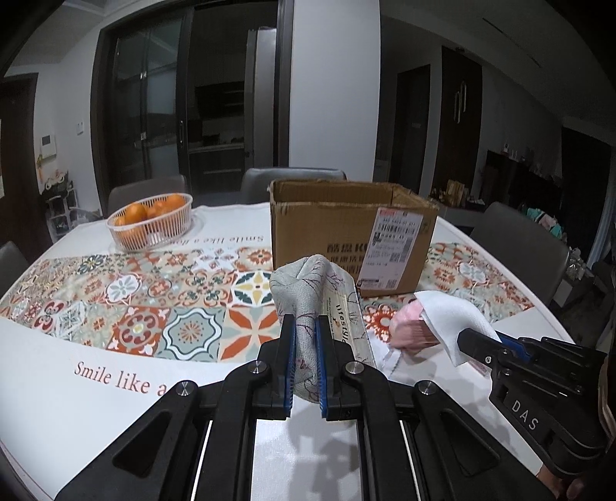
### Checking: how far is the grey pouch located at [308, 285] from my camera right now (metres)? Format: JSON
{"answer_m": 0.131}

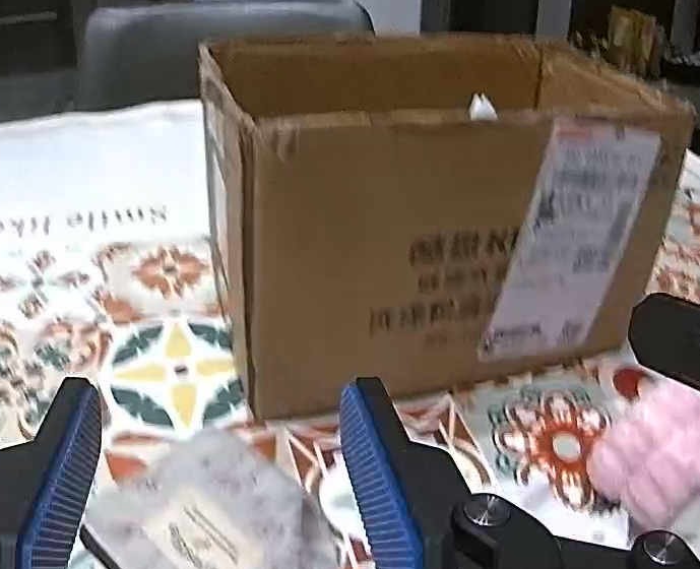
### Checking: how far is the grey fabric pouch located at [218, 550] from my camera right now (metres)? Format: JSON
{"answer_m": 0.220}

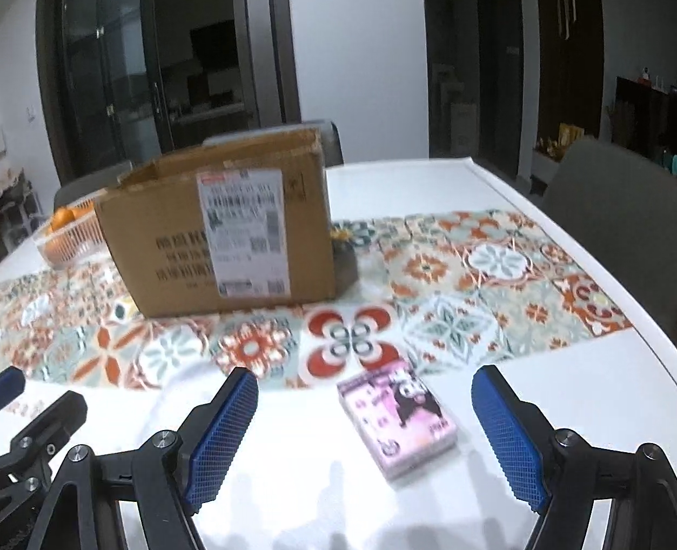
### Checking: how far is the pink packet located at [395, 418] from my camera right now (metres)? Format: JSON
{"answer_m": 0.189}

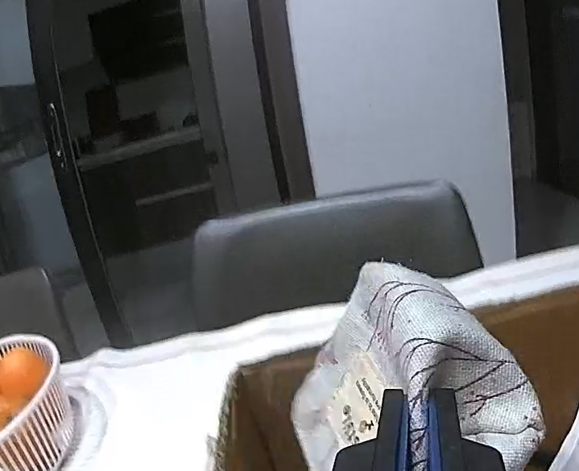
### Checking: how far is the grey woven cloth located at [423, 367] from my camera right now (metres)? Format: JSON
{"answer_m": 0.115}

